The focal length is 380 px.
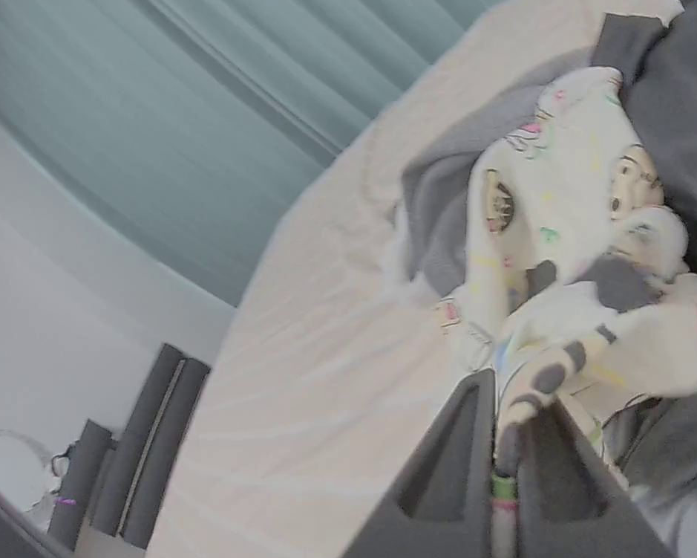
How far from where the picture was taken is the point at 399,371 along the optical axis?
1.267 ft

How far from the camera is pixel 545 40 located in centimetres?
45.0

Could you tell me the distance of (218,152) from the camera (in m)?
1.859

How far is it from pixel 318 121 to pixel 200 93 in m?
0.564

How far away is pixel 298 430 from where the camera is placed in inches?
20.89

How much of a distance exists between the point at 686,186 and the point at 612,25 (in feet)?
0.535

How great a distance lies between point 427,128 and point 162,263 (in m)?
2.548

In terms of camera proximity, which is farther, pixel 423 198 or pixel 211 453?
pixel 211 453

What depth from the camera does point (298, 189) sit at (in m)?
1.897

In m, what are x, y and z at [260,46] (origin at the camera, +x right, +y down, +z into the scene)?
(-0.404, -0.868, 1.382)

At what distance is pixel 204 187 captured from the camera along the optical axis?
2.081 metres

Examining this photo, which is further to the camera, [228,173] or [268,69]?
[228,173]

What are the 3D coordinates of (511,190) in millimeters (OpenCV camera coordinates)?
(97, -51, 213)

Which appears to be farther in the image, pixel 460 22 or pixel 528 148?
pixel 460 22

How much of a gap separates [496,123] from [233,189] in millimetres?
1932

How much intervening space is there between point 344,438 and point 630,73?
42.0cm

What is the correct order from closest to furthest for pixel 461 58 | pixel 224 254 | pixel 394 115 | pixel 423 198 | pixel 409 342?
pixel 423 198 → pixel 409 342 → pixel 461 58 → pixel 394 115 → pixel 224 254

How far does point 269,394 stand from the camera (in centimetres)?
71.0

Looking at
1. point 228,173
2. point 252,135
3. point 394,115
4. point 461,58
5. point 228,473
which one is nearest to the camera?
point 228,473

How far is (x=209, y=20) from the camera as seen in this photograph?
1353mm

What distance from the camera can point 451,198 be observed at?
0.987 feet

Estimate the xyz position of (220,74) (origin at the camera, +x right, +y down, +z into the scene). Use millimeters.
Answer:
(-594, -808, 1524)

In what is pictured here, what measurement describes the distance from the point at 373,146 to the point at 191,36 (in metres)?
1.047
